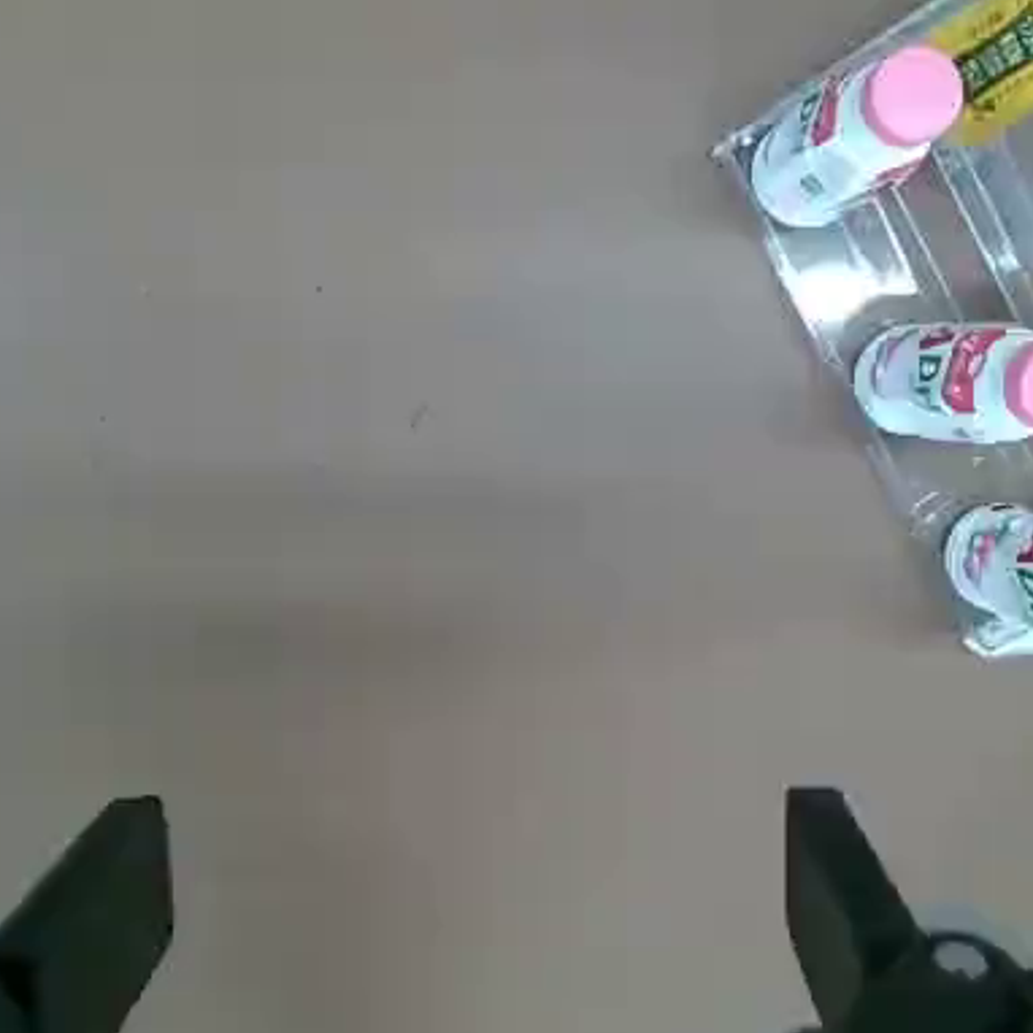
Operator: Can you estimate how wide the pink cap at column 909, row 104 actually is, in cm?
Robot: Approx. 4.1 cm
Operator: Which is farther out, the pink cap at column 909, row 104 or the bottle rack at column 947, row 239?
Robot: The bottle rack
